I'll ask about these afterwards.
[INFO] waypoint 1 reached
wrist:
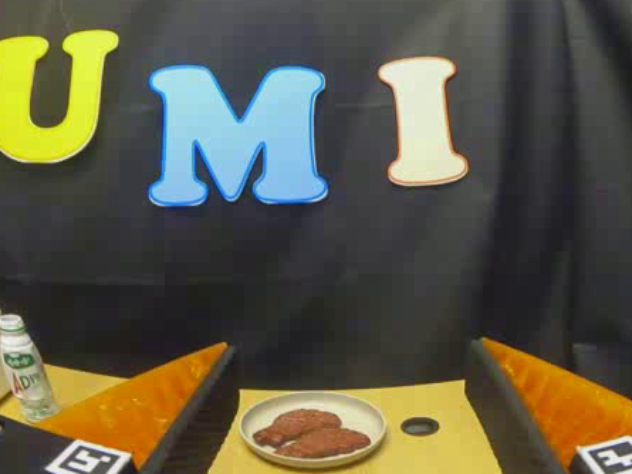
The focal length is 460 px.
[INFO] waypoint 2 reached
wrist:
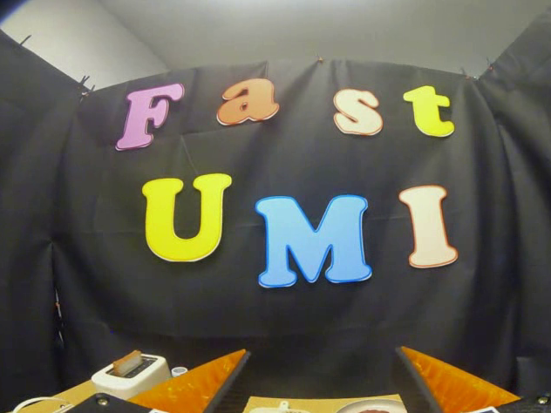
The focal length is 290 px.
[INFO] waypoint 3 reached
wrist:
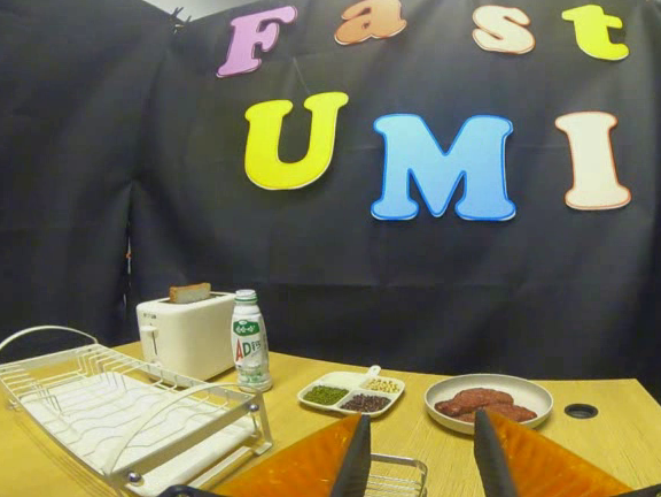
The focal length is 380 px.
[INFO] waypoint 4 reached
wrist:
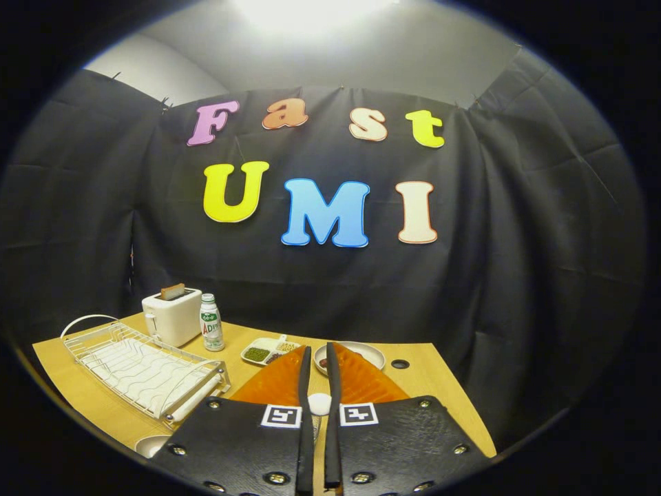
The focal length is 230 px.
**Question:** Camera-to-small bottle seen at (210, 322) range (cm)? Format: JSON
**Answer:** {"answer_cm": 52.2}

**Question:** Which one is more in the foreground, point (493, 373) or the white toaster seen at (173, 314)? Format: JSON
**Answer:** {"answer": "white toaster seen at (173, 314)"}

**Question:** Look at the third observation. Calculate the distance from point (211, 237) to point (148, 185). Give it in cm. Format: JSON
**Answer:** {"answer_cm": 33.3}

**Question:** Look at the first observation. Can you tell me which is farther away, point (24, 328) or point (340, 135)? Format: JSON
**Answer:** {"answer": "point (340, 135)"}

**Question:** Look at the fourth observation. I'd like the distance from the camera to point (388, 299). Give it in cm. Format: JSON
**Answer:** {"answer_cm": 85.1}

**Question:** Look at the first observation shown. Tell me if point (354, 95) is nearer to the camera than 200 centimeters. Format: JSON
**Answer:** {"answer": true}

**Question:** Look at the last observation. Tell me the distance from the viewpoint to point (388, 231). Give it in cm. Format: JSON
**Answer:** {"answer_cm": 85.2}

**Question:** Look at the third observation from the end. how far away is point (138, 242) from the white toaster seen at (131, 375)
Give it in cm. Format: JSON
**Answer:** {"answer_cm": 48.3}

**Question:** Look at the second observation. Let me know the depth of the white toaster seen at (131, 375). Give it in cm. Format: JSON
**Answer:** {"answer_cm": 45.9}

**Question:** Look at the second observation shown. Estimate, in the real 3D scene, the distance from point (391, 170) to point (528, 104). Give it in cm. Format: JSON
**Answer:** {"answer_cm": 60.2}

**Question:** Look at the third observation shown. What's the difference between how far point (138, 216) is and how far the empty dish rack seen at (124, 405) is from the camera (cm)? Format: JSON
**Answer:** {"answer_cm": 62.4}

